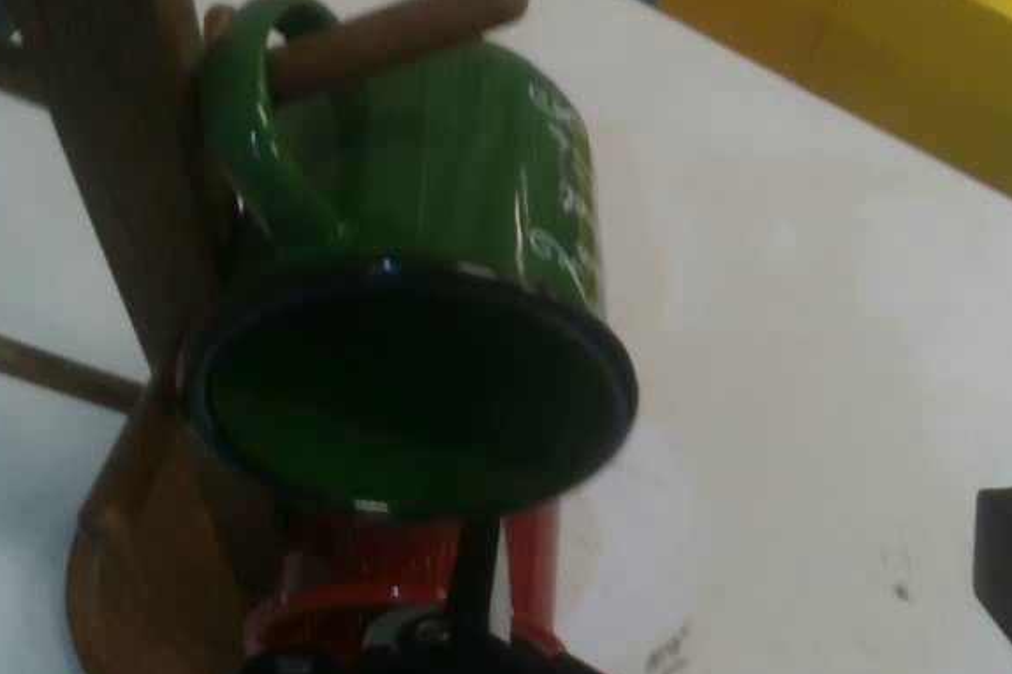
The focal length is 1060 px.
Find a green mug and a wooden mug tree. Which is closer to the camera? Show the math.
Green mug: pixel (407, 358), depth ≈ 25.9 cm
Wooden mug tree: pixel (176, 542), depth ≈ 40.4 cm
Comparison: 25.9 < 40.4
Closer to the camera: green mug
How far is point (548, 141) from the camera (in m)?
0.23
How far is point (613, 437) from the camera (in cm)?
23.3
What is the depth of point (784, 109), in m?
0.57
